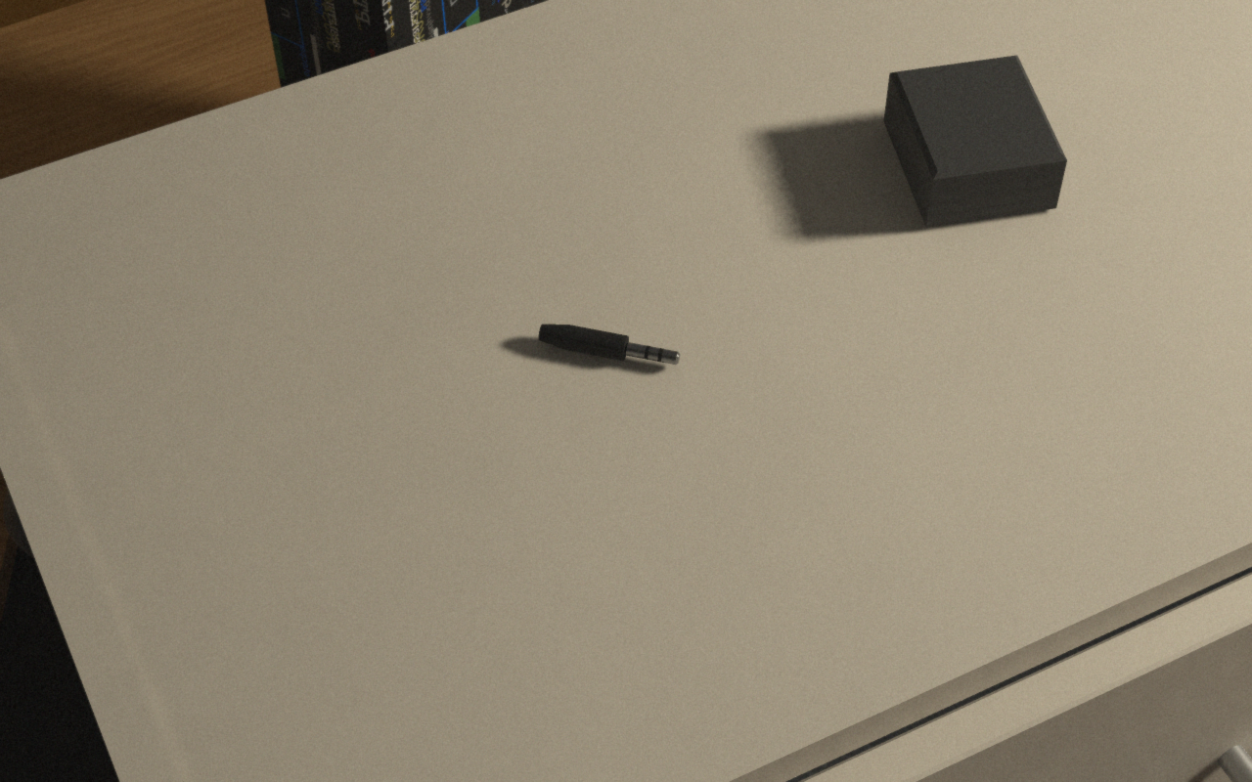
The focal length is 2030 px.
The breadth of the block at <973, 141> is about 4 cm.
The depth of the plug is 52 cm.
